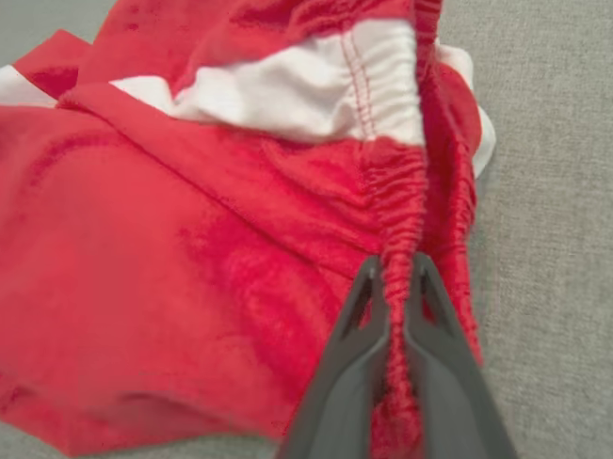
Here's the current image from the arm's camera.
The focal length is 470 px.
Find which of pixel (x=7, y=198) and pixel (x=344, y=29) lies farther from the camera.

Pixel (x=7, y=198).

How far is pixel (x=25, y=335) from me, looking through this camera?

128 mm.

How far away from the viewer does the elastic waistband seen at (x=398, y=203) sit?

90 mm.

How far away from the viewer does pixel (x=476, y=83) sit?

171 mm.

Please report the distance between the lens and pixel (x=17, y=409).

155 mm.

please estimate depth for pixel (x=147, y=428)

131 mm.

